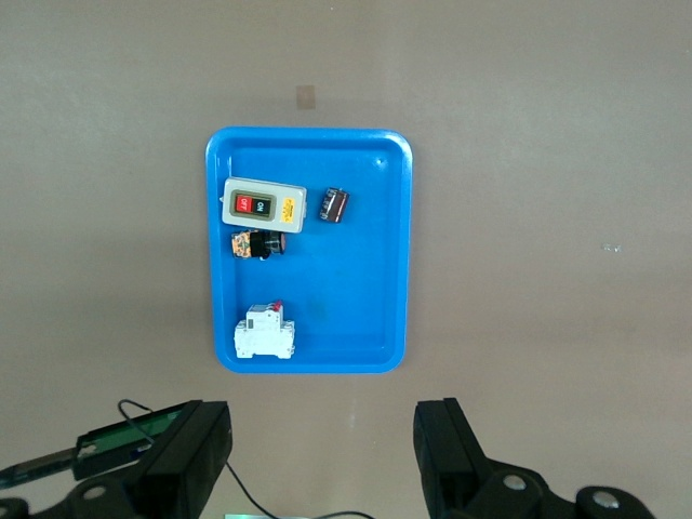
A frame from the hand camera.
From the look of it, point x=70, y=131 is 54cm from the camera.
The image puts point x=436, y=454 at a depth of 15cm.
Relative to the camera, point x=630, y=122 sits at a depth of 56cm.
